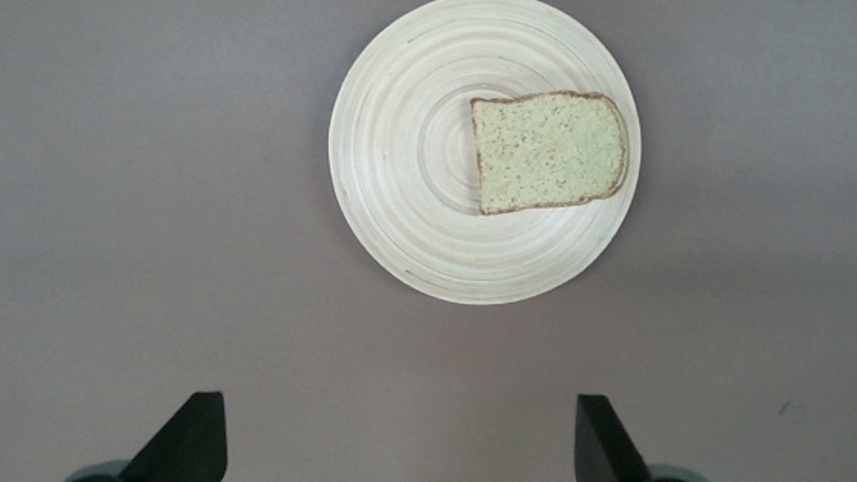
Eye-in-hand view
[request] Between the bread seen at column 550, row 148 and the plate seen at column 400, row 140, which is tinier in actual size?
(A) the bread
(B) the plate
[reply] A
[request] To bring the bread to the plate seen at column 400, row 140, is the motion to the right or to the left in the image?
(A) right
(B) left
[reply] B
